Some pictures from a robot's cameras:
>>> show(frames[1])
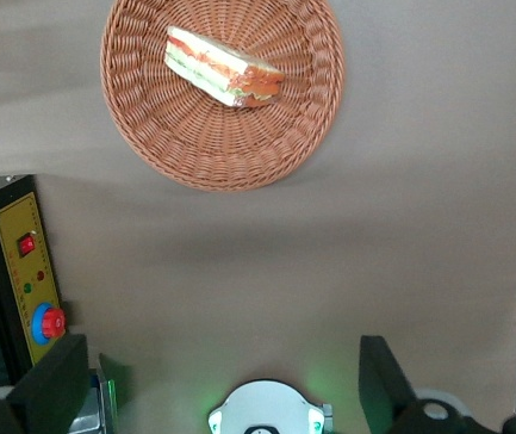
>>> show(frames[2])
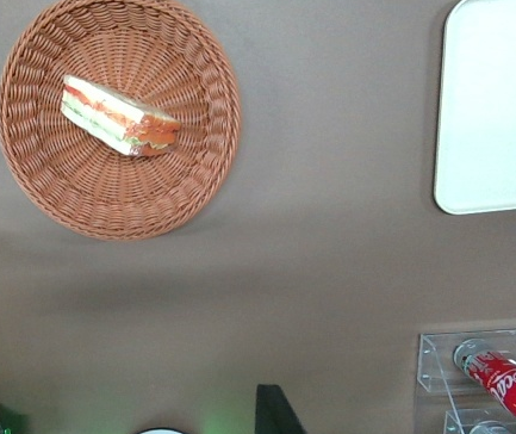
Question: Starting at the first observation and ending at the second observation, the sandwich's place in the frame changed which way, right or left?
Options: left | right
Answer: left

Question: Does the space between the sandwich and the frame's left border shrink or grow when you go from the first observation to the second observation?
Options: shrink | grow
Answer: shrink

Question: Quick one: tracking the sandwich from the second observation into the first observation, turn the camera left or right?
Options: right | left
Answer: right

